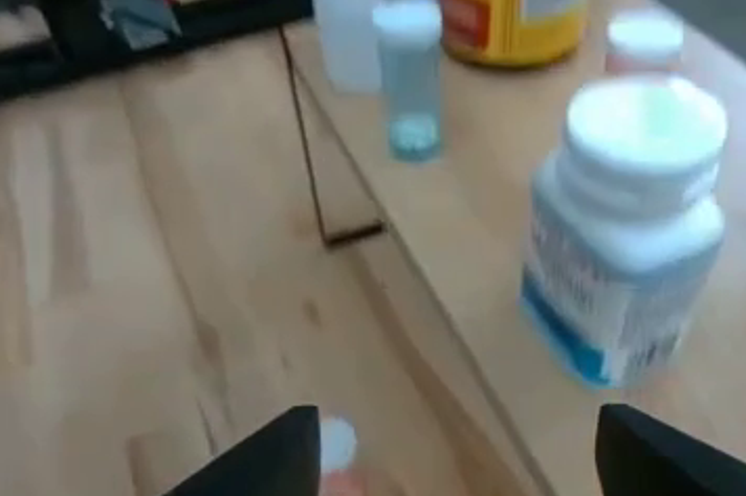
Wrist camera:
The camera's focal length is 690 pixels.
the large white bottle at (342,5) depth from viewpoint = 30.3 cm.
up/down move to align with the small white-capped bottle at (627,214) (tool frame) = 2.3 cm up.
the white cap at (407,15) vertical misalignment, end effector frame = 7.5 cm up.
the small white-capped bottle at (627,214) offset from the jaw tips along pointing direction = 7.1 cm.
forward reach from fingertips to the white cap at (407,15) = 18.1 cm.
